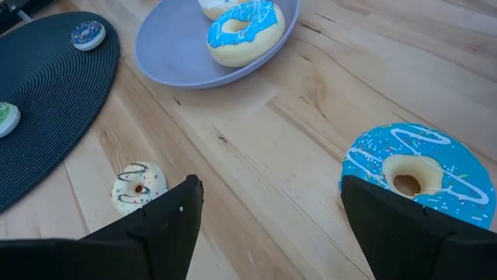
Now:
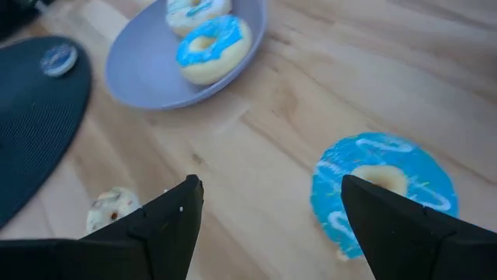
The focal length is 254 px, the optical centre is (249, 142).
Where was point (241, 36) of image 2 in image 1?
[275, 21]
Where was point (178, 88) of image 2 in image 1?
[207, 69]
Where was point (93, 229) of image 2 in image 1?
[118, 198]
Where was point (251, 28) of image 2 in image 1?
[284, 14]
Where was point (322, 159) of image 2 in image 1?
[354, 145]
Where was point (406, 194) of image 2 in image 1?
[440, 185]
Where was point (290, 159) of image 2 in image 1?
[317, 145]
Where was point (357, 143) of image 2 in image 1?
[392, 132]
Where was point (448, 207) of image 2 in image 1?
[486, 201]
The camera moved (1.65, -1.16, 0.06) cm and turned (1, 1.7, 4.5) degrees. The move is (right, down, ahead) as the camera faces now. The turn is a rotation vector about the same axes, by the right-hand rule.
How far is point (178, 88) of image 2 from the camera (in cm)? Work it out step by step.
Same point in image 1: (207, 69)
Lens distortion: small
Without the rotation = (207, 69) rotated by (-1, -1.7, -4.5) degrees = (194, 77)
Parallax in x = 194 - 178 = 16 px
Pixels from centre = 194 - 249 = -55 px
Depth = (focal length × move right - pixels from centre × move ahead) / parallax = (254 × 1.65 - (-55) × 0.06) / 16 = (419.1 - (-3.3)) / 16 = 422.4 / 16 = 26.4 cm
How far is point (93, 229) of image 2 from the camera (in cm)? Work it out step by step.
Same point in image 1: (118, 198)
Lens distortion: small
Without the rotation = (118, 198) rotated by (-1, -1.7, -4.5) degrees = (113, 214)
Parallax in x = 113 - 93 = 20 px
Pixels from centre = 113 - 249 = -136 px
Depth = (focal length × move right - pixels from centre × move ahead) / parallax = (254 × 1.65 - (-136) × 0.06) / 20 = (419.1 - (-8.16)) / 20 = 427.26 / 20 = 21.4 cm
